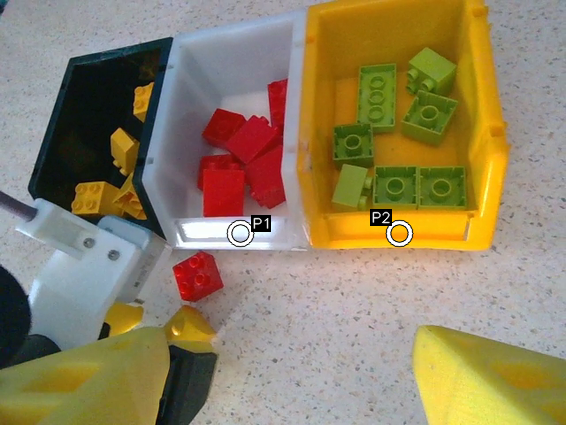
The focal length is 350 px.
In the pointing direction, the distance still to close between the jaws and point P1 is 16.5 cm.
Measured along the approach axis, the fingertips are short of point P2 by 13.6 cm.
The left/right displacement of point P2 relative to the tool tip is 7.5 cm to the right.
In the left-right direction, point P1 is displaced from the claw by 3.6 cm to the left.
